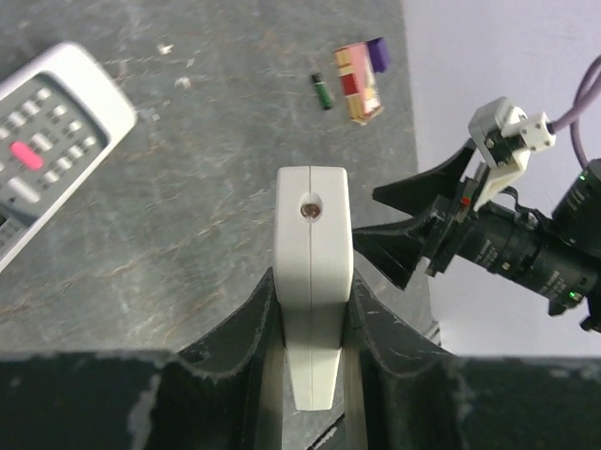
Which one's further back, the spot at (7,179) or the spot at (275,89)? The spot at (275,89).
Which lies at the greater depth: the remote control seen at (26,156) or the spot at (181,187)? The spot at (181,187).
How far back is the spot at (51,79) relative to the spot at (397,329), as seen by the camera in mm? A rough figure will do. 116 millimetres.
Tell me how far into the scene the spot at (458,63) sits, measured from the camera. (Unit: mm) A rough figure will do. 775 millimetres.
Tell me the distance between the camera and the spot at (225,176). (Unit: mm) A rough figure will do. 328 millimetres.
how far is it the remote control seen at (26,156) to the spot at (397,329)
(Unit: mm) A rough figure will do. 189 millimetres.
